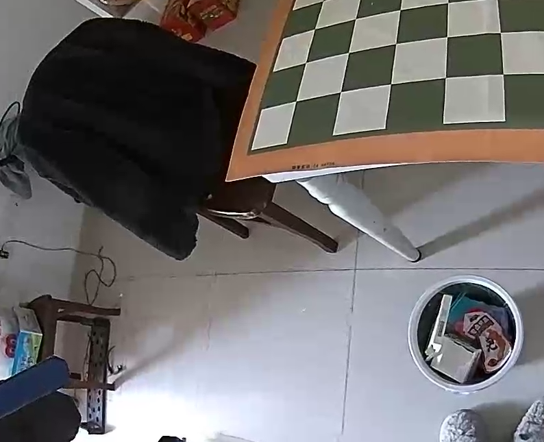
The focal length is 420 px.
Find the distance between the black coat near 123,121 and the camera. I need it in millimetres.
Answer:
1066 mm
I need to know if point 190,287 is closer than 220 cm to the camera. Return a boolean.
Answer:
true
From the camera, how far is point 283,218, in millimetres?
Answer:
1156 mm
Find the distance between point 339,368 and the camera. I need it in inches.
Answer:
48.1 in
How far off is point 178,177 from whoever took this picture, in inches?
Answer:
45.2 in
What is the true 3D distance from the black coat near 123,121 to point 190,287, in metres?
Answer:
0.851 m
